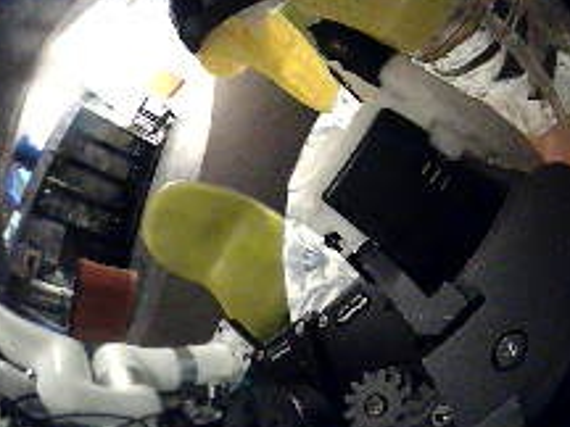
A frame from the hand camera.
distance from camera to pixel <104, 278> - 1.902 m.
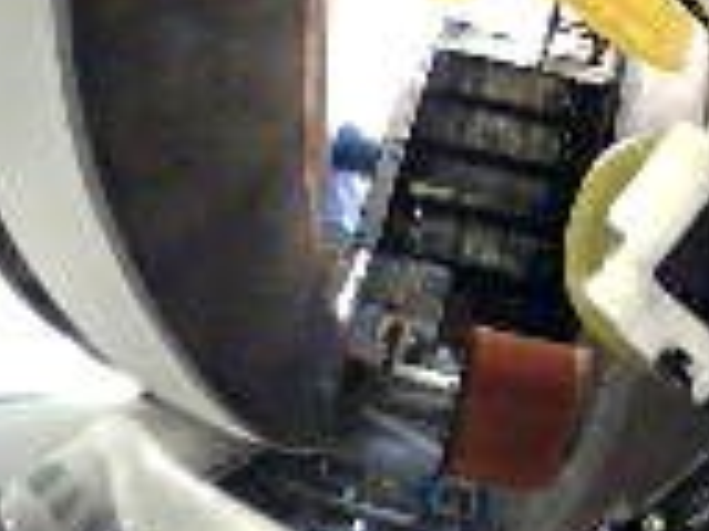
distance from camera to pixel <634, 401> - 1.865 m.
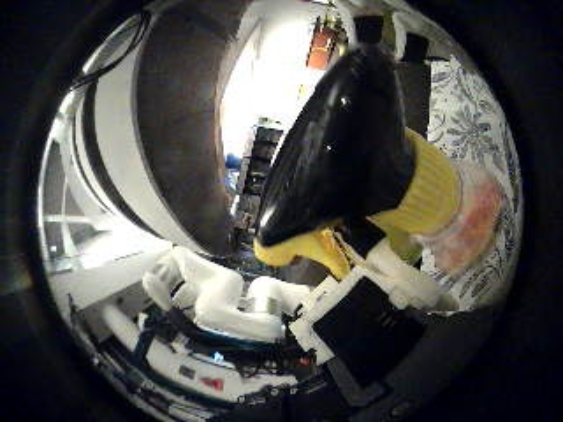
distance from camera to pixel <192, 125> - 1.626 m.
